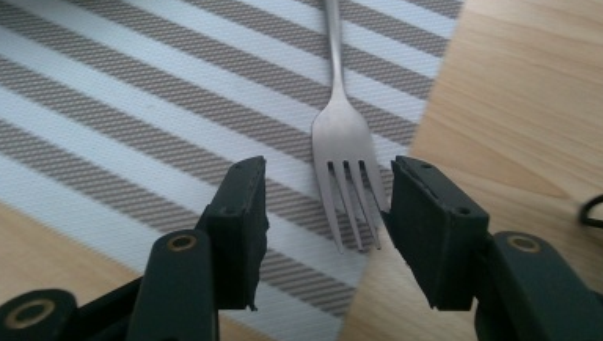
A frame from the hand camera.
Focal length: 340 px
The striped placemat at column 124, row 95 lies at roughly 14 centimetres from the camera.
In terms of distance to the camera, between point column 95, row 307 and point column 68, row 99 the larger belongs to point column 68, row 99.
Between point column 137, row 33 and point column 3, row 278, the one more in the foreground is point column 3, row 278.
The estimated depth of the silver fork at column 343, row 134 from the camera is 13 centimetres.
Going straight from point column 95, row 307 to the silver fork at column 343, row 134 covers 10 centimetres.
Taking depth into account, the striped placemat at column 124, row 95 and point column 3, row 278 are 8 centimetres apart.
